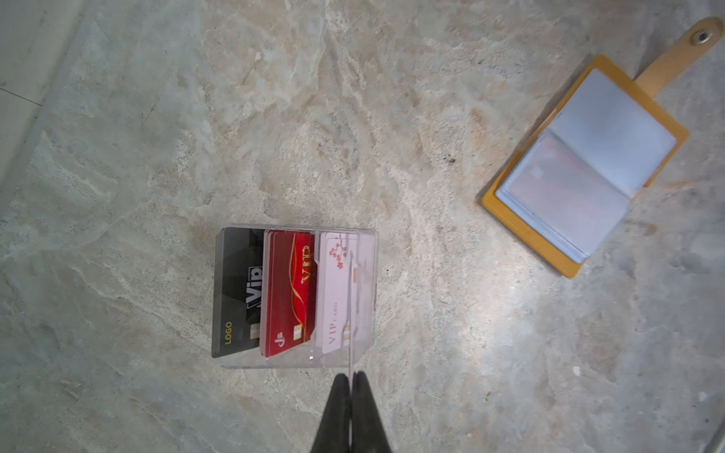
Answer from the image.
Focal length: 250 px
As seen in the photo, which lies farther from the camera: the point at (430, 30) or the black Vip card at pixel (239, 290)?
point at (430, 30)
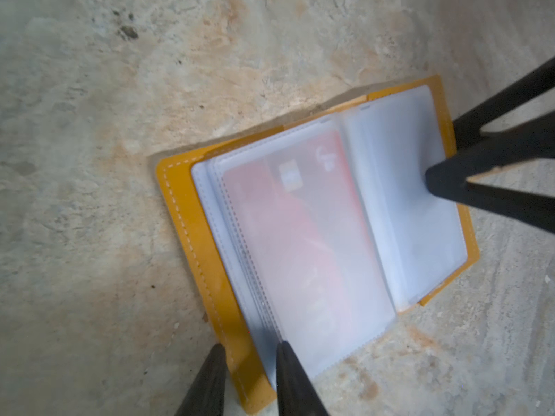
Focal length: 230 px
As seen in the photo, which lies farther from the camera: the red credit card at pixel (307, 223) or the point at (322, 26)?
point at (322, 26)
